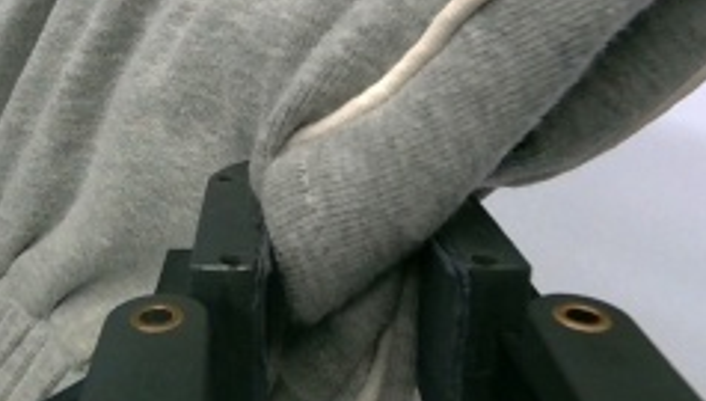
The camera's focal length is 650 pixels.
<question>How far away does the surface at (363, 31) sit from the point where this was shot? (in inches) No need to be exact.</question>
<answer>Seen from the camera, the surface at (363, 31) lies at a depth of 3 inches.</answer>
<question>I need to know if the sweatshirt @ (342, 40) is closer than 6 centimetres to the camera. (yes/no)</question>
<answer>No.</answer>
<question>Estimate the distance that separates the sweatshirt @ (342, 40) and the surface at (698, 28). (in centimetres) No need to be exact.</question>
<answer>As the crow flies, the sweatshirt @ (342, 40) to the surface at (698, 28) is 5 centimetres.</answer>
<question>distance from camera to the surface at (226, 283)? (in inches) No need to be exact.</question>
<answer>Along the camera's viewing axis, the surface at (226, 283) is 3 inches out.</answer>
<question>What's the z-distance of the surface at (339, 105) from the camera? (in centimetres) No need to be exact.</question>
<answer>The surface at (339, 105) sits 8 centimetres from the camera.</answer>
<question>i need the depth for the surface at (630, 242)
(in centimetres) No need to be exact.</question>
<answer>Along the camera's viewing axis, the surface at (630, 242) is 28 centimetres out.</answer>
